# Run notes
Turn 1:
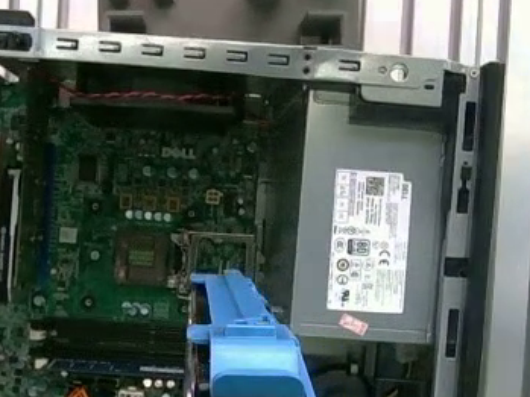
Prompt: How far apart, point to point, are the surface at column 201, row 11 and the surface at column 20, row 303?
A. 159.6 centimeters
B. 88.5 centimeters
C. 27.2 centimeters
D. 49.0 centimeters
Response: C.

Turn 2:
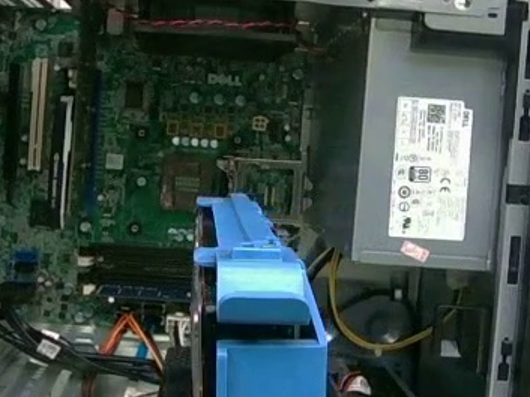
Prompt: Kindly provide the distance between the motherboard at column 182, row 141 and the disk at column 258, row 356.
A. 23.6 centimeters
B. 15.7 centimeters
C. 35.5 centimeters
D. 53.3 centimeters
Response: C.

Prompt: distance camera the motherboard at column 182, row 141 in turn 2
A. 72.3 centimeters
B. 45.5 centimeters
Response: B.

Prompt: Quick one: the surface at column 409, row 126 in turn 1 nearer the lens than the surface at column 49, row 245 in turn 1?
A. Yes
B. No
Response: A.

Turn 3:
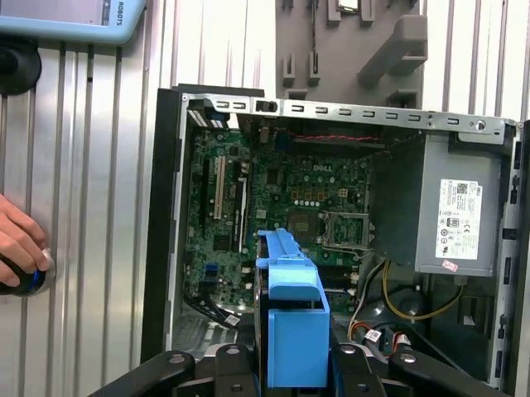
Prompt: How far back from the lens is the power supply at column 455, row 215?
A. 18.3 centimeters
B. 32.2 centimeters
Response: B.

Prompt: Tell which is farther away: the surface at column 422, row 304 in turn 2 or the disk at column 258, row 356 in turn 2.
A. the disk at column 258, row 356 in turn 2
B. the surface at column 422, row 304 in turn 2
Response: B.

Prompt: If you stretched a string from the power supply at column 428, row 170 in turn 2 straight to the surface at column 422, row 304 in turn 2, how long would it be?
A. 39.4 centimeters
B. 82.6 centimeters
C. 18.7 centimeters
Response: C.

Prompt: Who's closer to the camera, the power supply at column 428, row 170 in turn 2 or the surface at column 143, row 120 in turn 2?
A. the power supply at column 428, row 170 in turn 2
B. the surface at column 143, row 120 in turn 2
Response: A.

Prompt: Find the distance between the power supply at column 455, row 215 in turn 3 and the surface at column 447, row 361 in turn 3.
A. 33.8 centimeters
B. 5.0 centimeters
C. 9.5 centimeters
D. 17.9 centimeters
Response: D.

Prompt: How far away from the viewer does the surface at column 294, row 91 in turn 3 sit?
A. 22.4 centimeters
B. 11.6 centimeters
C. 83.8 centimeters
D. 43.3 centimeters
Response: D.

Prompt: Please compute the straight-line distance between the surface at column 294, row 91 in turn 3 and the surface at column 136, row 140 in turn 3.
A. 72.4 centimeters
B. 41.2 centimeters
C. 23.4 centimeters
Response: C.

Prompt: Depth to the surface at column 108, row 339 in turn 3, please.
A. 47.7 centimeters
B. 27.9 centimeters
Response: A.

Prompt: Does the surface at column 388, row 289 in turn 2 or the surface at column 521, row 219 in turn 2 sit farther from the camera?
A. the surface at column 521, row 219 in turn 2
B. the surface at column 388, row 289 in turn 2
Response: B.

